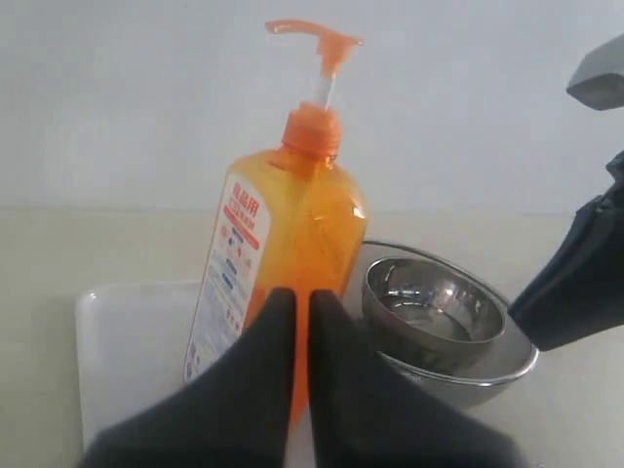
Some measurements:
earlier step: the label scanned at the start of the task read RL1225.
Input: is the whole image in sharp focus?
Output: no, the dark gripper part at the bottom is blurry while the rest is fairly clear.
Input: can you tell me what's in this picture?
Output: an orange pump bottle stands tilted in view on a white tray next to some stacked metal bowls, with dark gripper parts at the edges.
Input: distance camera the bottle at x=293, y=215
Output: 27.6 cm
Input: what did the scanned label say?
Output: it read RL1225
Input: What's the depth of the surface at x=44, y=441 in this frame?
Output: 32.4 cm
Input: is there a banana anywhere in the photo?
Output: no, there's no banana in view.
